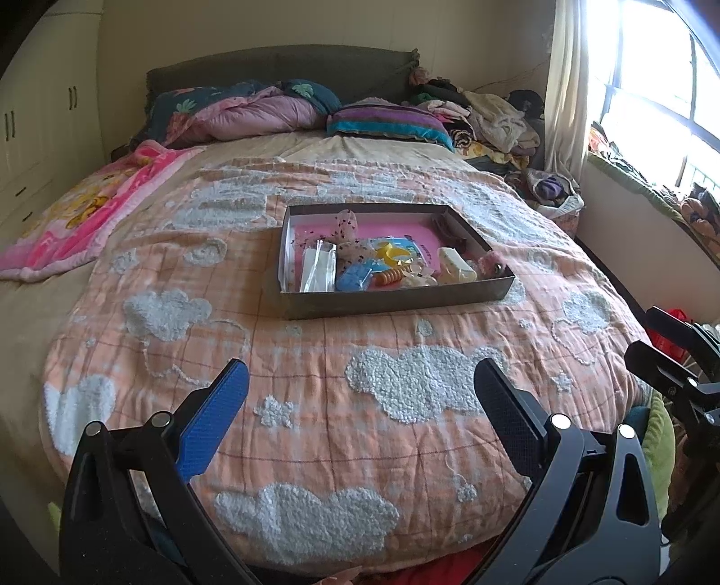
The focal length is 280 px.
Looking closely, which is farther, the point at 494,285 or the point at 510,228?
the point at 510,228

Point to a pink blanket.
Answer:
[90, 203]

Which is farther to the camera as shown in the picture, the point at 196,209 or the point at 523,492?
the point at 196,209

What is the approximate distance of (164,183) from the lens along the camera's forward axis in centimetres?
66.5

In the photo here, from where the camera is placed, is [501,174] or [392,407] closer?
[392,407]

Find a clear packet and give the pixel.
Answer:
(320, 268)

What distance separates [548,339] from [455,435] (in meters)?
0.198

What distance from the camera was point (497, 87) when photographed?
5.451ft

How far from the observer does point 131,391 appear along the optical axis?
0.668 feet

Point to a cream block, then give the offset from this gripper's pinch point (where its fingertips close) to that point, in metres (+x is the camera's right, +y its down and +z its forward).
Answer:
(455, 266), offset (0.121, -0.061, 0.206)

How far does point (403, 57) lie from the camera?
1573 mm

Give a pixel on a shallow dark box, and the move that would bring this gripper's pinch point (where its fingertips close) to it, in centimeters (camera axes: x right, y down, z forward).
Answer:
(396,299), offset (4.2, -2.0, 17.8)

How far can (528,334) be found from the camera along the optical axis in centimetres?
30.6

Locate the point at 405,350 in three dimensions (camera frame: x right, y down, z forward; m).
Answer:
(0.049, 0.067, 0.285)

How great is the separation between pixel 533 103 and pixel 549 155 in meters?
0.509

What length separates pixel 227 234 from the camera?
1.388 feet

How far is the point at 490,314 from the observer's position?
32.8 cm

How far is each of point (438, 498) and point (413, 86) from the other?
224.2 cm

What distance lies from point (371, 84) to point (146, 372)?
2163mm

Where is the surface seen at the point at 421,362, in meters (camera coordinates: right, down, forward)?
(0.065, 0.078, 0.276)

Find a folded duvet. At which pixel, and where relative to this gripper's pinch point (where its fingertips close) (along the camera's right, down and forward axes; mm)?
(252, 113), offset (-508, -861, 932)

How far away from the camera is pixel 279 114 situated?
1115mm
